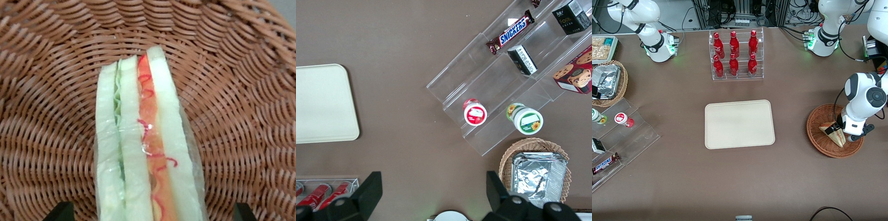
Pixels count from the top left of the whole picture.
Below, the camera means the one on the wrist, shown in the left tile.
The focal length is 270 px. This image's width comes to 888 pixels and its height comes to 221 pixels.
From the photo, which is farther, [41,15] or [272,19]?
[41,15]

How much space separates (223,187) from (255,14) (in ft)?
0.44

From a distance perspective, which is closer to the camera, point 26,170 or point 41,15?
point 41,15

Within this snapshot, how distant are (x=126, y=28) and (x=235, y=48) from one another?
0.269ft

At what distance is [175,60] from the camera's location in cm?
21.0

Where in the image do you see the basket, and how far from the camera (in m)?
(265, 125), 0.206 m

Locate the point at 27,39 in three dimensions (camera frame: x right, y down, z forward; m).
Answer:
(-0.084, -0.050, 0.201)

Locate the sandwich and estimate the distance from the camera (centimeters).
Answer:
(149,180), 12.9 centimeters

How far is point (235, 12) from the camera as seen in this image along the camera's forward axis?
0.16m

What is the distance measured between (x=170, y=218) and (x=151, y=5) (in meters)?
0.14

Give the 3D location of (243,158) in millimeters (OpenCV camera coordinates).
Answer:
(78, 39, 213)

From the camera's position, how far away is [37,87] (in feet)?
0.73

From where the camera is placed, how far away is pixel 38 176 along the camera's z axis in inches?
8.93

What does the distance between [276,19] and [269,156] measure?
10.8 centimetres

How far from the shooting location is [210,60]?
0.679ft

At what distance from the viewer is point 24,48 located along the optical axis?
0.21 metres

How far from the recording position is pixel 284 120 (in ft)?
0.62

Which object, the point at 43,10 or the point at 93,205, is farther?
the point at 93,205

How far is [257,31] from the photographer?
163mm
